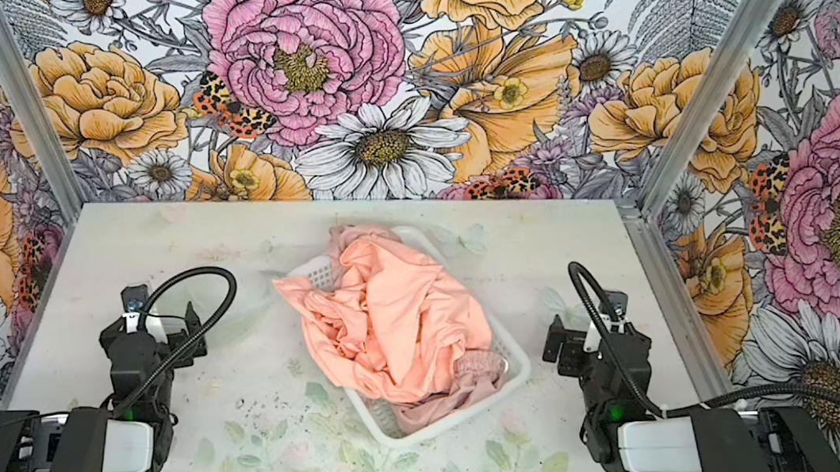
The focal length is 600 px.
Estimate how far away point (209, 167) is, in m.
1.215
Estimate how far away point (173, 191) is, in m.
1.261
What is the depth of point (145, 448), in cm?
68.2
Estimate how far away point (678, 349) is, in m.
1.030
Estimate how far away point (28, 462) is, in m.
0.525
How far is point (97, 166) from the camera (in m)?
1.208
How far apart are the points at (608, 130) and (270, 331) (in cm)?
74.1
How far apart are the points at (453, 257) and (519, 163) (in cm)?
24.4
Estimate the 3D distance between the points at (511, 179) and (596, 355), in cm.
56.0
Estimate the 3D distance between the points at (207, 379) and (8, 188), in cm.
47.8
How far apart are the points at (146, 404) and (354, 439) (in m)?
0.335
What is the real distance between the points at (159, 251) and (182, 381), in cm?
30.2
